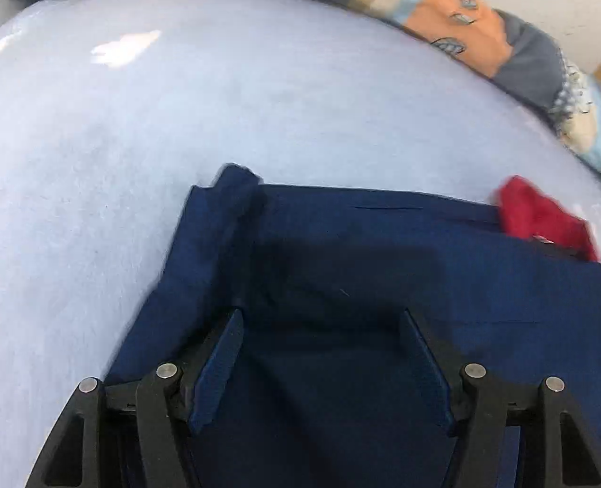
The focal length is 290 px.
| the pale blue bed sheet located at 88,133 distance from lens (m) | 0.153 |
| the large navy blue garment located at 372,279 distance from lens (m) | 0.131 |
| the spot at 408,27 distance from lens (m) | 0.341 |
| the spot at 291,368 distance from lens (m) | 0.113 |
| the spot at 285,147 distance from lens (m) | 0.179 |
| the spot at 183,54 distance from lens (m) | 0.212 |
